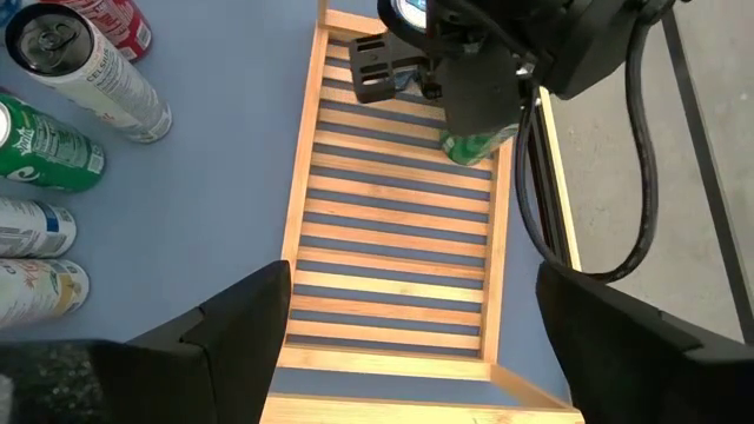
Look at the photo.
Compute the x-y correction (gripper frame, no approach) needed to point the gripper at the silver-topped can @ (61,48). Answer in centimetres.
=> Go 23.9 centimetres left and 7.1 centimetres up.
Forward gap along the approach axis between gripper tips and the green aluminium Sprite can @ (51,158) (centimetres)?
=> 22.1 centimetres more.
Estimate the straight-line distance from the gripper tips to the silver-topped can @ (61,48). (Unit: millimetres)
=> Close to 318 millimetres.
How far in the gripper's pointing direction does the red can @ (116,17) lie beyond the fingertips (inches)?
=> Looks like 12.2 inches.
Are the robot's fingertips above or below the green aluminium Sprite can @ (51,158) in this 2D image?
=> The robot's fingertips appear below the green aluminium Sprite can @ (51,158) in the 2D image.
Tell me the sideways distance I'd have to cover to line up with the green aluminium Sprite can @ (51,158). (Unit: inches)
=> From here, 11.5 inches left.
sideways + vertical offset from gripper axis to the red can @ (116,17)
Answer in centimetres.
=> Go 26.8 centimetres left and 10.5 centimetres up.
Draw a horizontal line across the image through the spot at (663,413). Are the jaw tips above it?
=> Yes.
